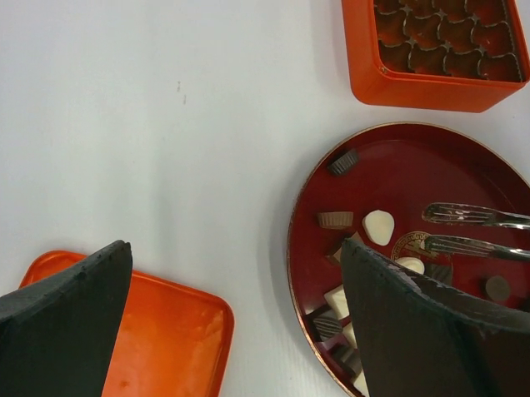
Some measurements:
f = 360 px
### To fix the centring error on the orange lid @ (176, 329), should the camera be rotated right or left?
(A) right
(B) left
B

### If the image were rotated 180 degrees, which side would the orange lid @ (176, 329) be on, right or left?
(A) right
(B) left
A

